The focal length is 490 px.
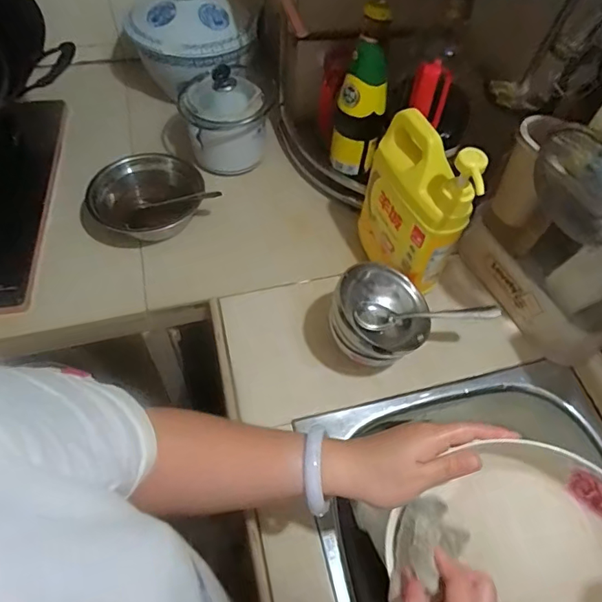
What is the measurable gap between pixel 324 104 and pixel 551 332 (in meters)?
0.519

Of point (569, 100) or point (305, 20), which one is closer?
point (569, 100)

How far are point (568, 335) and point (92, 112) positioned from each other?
0.962 meters

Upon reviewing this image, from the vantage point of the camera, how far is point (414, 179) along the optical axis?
0.531 metres

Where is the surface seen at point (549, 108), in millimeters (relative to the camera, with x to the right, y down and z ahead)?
(294, -229, 550)

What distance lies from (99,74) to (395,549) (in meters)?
1.000

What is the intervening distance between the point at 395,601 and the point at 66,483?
27.7 cm

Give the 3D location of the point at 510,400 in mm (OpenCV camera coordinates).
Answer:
(264, 123, 603)

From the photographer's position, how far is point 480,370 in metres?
0.619

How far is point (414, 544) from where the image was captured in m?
0.396

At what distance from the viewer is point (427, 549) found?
0.389 m

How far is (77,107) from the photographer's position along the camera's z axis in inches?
39.04

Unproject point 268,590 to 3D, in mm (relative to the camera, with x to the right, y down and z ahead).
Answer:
(-29, 276, 483)

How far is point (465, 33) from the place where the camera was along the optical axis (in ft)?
1.868

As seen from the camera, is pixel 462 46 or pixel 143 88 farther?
pixel 143 88

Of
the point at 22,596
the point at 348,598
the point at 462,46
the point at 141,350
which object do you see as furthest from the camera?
the point at 141,350

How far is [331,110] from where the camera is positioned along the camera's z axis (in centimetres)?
82.9

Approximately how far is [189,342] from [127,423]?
372 millimetres

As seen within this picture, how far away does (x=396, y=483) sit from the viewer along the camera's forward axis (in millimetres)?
370

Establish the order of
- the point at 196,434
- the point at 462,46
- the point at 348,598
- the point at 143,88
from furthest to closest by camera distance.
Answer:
the point at 143,88 > the point at 462,46 > the point at 348,598 > the point at 196,434

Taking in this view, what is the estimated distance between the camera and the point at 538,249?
0.588 m

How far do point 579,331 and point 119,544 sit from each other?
0.544m

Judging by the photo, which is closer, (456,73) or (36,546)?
(36,546)
